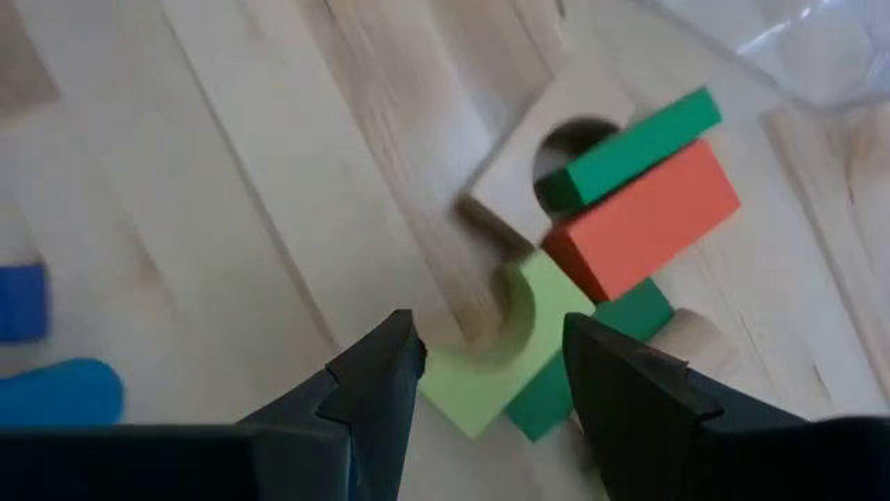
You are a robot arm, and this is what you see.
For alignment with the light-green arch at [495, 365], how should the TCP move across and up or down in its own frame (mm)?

In the gripper's own frame, pointing the fingers straight at the light-green arch at [495, 365] calls for a shift of 4 millimeters right and 33 millimeters down.

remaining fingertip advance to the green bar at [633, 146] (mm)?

Counting only the direction the gripper points, the green bar at [633, 146] is ahead of the jaw tips by 61 millimeters.

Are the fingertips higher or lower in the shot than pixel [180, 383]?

In the shot, the fingertips appear higher than pixel [180, 383].

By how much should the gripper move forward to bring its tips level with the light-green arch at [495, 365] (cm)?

The approach-axis offset between the TCP and the light-green arch at [495, 365] is 3.3 centimeters.

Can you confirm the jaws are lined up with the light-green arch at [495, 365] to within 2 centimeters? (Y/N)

N

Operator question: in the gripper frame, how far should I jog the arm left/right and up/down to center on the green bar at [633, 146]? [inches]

In the gripper's own frame, pointing the fingers straight at the green bar at [633, 146] calls for a shift of 2.0 inches right and 1.4 inches up.

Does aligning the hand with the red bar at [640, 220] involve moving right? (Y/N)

Y

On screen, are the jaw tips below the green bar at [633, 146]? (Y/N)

Y.

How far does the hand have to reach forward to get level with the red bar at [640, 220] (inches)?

The approach-axis offset between the TCP and the red bar at [640, 220] is 2.0 inches.

